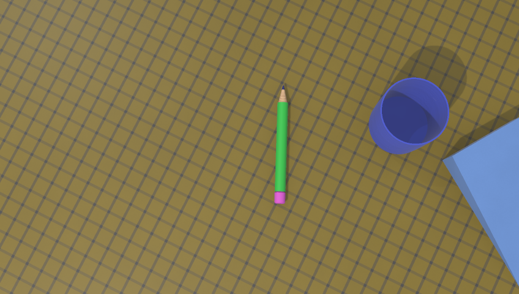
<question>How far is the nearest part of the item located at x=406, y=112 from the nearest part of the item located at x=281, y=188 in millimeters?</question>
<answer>64</answer>
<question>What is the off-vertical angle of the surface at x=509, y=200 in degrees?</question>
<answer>76</answer>
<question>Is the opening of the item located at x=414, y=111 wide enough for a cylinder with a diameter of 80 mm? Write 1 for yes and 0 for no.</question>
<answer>0</answer>
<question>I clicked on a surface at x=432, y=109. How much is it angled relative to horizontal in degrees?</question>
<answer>89</answer>
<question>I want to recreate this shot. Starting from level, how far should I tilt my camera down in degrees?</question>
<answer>82</answer>
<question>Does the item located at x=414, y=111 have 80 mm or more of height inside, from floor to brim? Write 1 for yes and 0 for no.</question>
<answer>0</answer>
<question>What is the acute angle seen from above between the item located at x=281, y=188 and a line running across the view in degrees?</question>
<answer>88</answer>
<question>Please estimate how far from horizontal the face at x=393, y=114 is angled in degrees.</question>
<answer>0</answer>
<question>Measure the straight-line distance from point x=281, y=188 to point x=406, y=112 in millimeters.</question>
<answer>116</answer>
